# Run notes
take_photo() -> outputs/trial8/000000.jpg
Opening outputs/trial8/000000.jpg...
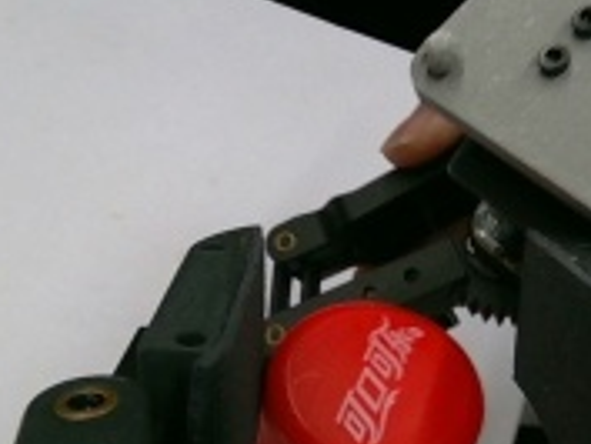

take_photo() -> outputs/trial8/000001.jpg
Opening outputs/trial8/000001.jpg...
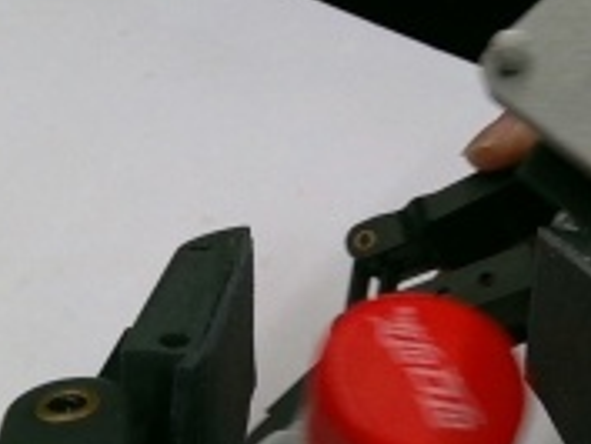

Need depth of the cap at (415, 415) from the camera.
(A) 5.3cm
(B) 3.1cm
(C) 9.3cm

(C)

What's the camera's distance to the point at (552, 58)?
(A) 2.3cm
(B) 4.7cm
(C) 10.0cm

(C)

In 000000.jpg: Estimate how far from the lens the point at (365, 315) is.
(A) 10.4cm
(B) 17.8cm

(A)

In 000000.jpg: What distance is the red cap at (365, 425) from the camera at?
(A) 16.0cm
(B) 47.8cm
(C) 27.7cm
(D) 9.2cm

(D)

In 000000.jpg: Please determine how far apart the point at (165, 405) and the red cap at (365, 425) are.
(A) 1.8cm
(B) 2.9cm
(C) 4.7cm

(B)

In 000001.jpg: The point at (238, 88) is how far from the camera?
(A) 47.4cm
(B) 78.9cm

(A)

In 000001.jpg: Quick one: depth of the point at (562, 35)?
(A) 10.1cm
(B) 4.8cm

(A)

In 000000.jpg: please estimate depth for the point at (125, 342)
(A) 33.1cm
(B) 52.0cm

(A)

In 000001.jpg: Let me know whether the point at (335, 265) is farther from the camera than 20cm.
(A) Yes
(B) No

(A)

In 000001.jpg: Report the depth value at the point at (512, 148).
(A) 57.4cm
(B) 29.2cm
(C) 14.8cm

(C)

